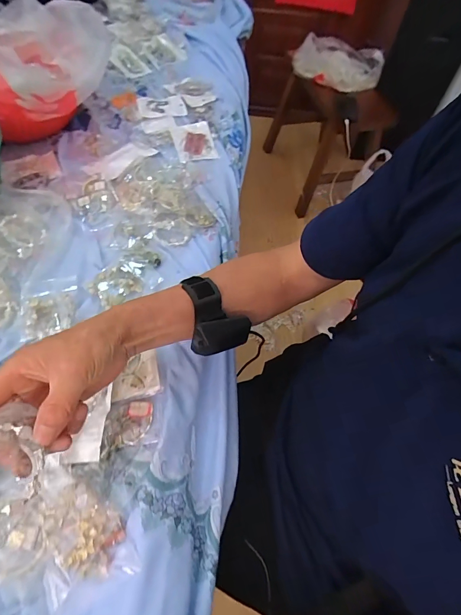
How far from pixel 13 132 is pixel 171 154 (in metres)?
0.27

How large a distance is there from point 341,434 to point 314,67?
1.51 meters

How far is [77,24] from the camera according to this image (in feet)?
1.84

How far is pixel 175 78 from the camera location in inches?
32.06

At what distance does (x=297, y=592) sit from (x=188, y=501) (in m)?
0.15

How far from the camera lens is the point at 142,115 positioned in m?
0.71

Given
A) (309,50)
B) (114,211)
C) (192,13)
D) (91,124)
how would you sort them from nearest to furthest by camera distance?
(114,211)
(91,124)
(192,13)
(309,50)

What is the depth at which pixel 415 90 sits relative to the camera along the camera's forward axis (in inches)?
56.64

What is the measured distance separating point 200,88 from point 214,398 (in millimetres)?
685

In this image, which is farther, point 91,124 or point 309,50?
point 309,50

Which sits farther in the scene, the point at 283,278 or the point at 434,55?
the point at 434,55

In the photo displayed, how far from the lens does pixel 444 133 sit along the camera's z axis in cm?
26.1

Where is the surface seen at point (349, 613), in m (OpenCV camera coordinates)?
(0.112, 0.287, 0.322)

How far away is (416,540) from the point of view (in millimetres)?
228

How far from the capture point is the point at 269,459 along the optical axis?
45.9 centimetres

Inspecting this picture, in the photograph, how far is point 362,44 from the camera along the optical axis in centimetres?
173.3

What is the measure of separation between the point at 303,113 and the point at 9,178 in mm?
1591

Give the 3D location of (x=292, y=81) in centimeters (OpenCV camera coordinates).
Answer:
(28.3, -102.4, 155.7)

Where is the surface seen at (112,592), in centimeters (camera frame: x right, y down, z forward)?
(-10.3, 24.9, 30.0)

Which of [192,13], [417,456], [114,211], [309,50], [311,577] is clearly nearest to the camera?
[417,456]

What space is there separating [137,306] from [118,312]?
0.77 inches

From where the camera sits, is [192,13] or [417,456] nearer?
[417,456]

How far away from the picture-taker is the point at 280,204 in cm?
212.1
